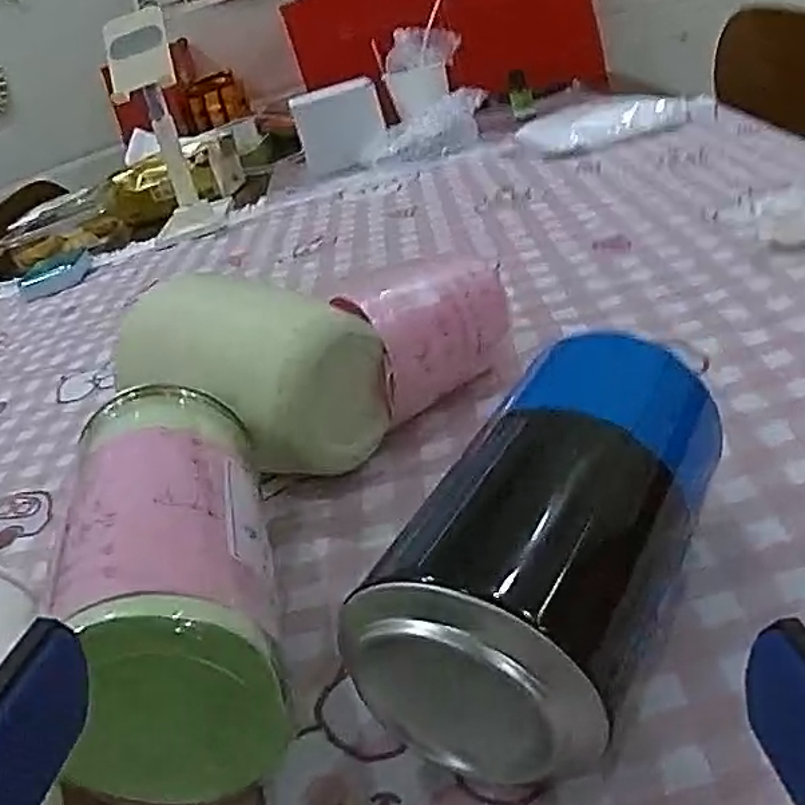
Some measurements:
Operator: Listing them right to left as the camera sees them, which should I name first, the pink roll near (436, 317) or the pale green roll near (296, 365)? Format: JSON
Robot: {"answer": "the pink roll"}
Operator: Is pulling the pink roll near (436, 317) to the right in the photo a way to move it away from the pale green roll near (296, 365)? Format: JSON
Robot: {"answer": "yes"}
